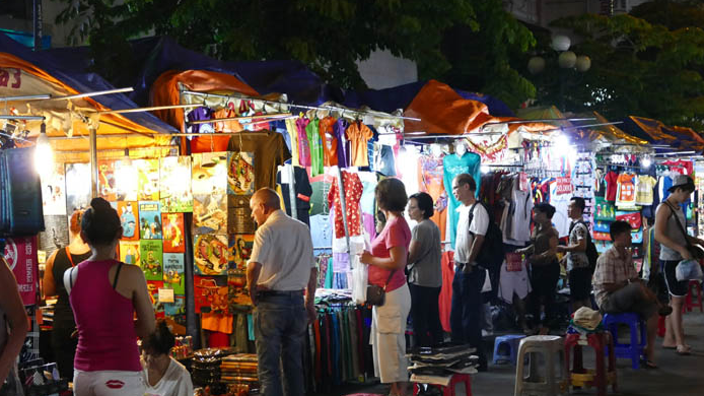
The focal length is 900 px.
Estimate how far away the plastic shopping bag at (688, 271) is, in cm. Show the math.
Edge pixels: (675, 270), (702, 270)
Actual size ≈ 33.3 cm
Size in pixels = 702 - 675 = 27 px
Depth = focal length × actual size / size in pixels = 900 × 33.3 / 27 = 1110.0 cm
